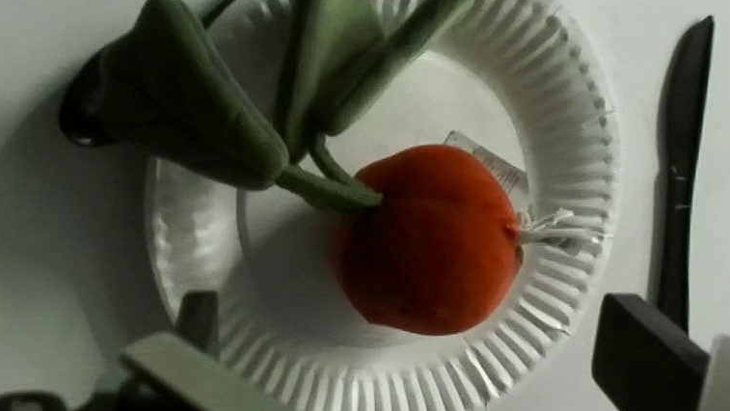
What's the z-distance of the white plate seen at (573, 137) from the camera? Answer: 342 millimeters or so.
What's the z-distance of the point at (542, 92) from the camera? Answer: 335 millimeters or so.
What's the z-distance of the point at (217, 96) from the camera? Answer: 225 millimeters or so.
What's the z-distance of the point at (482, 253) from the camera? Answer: 268 millimeters or so.
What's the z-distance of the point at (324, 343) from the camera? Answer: 329 millimeters or so.
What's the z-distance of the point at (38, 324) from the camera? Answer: 286 millimeters or so.
